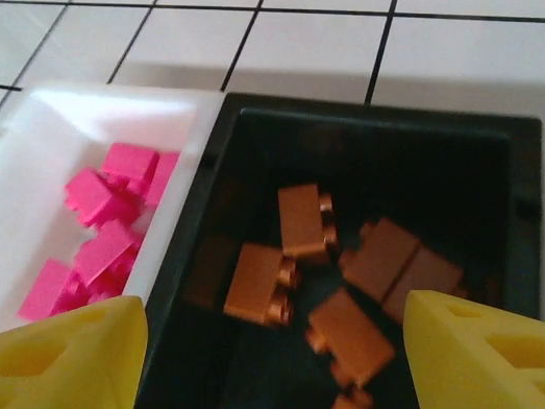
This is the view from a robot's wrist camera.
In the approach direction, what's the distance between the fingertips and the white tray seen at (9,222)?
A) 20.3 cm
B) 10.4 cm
B
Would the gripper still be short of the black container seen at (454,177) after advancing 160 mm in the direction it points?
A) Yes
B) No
B
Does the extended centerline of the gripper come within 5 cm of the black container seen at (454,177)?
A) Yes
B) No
B
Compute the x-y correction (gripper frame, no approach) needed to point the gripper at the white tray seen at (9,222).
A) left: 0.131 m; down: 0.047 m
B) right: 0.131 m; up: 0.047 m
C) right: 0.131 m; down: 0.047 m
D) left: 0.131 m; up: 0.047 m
A
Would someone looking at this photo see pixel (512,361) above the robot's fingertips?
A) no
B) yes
A
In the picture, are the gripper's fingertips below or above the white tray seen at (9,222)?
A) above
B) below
B
